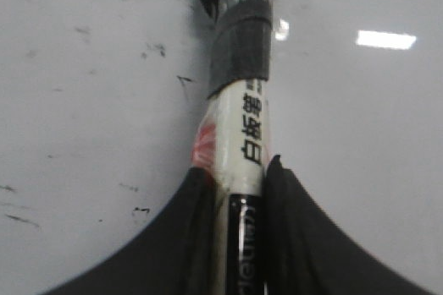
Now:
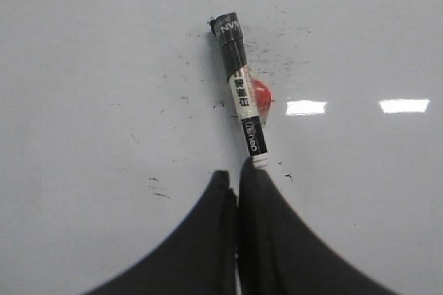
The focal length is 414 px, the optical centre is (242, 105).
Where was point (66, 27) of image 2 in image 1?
out of view
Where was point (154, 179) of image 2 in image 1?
[5, 190]
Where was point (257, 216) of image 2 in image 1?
on the gripper
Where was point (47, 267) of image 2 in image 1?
out of view
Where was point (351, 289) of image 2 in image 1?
on the gripper
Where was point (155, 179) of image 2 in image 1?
[7, 190]
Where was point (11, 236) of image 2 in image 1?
out of view
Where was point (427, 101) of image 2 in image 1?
out of view
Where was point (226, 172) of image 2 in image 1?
on the gripper
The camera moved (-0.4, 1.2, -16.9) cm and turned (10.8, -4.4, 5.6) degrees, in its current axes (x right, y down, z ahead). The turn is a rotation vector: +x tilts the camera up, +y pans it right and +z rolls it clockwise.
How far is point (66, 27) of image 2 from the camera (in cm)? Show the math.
In image 1: out of view, so can't triangulate
Depth by eye ≈ 34.0 cm
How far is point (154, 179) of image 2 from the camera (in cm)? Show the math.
In image 1: (5, 190)
Lens distortion: small
Without the rotation = (5, 190) rotated by (-10.8, 4.4, -5.6) degrees = (46, 293)
Shift in y = 293 − 179 = 114 px
Pixels from centre = 293 − 105 = 188 px
Depth = (focal length × move down − pixels from centre × move ahead) / shift = (414 × 1.2 − 188 × (-16.9)) / 114 = (496.8 − (-3177.2)) / 114 = 3674 / 114 = 32.2 cm
